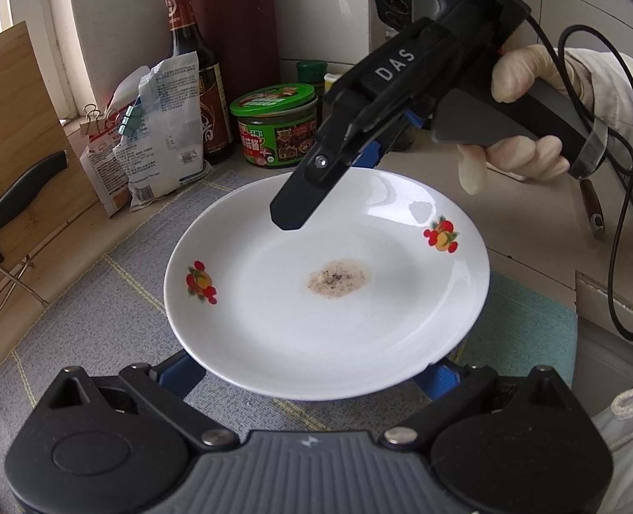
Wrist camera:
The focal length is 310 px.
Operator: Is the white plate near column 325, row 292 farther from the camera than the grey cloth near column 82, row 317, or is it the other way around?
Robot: The grey cloth
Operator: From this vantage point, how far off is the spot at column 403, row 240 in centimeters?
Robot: Around 19cm
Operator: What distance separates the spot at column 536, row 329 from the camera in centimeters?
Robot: Around 19cm
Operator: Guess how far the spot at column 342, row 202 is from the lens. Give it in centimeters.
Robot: Around 21cm
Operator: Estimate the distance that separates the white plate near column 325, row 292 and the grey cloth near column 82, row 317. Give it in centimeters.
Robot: Around 22cm
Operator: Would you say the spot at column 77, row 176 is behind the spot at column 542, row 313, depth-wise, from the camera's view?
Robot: Yes
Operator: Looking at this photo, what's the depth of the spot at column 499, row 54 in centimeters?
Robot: Around 12cm
